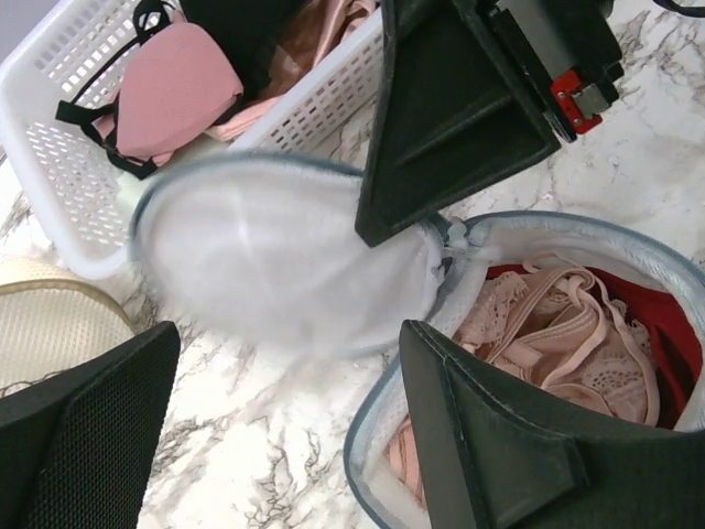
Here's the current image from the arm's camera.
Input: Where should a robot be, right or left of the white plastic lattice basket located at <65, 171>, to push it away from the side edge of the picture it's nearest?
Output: Left.
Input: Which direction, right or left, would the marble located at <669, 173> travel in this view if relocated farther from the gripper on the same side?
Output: Right.
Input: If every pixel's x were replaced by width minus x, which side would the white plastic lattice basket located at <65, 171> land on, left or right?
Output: Right.
